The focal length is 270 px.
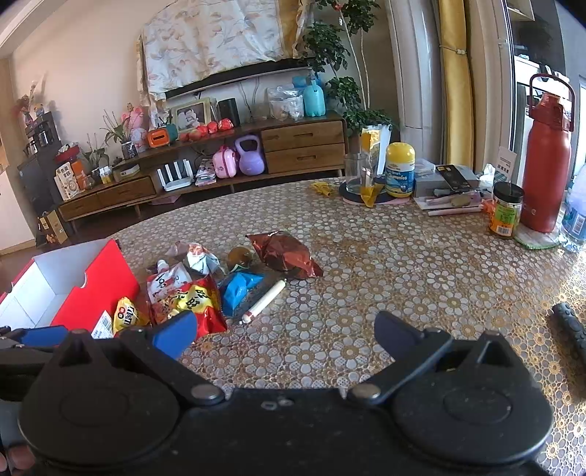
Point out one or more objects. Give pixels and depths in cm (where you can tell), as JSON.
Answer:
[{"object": "open red box", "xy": [99, 282], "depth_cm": 32.4}, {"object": "jar", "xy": [505, 211], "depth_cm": 34.7}, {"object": "blue packet", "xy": [238, 289], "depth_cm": 34.7}, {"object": "glass", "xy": [355, 174]}, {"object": "brown foil bag", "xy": [284, 255], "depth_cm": 35.5}, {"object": "yellow-capped bottle", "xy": [400, 170], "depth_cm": 49.3}]

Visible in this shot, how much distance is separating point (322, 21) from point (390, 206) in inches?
60.76

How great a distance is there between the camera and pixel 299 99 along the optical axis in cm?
149.2

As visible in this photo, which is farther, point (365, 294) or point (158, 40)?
point (158, 40)

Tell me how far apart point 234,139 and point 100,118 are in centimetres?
131.0

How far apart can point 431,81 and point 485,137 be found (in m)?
0.447

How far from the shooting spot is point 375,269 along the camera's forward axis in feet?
1.242

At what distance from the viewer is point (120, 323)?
336 mm

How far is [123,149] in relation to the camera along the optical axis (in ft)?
5.560

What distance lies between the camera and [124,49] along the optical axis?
1.410 metres

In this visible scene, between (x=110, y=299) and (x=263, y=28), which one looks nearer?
(x=110, y=299)

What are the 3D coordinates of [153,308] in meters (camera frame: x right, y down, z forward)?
(-0.177, 0.079, 0.327)

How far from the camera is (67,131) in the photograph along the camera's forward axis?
1.784 m

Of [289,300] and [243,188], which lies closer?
[289,300]

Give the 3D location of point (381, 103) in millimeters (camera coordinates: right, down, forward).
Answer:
(623, -964, 1549)

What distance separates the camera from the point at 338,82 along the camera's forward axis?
1.489 metres

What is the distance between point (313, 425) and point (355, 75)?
1.884m

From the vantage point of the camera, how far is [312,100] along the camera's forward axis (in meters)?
1.509
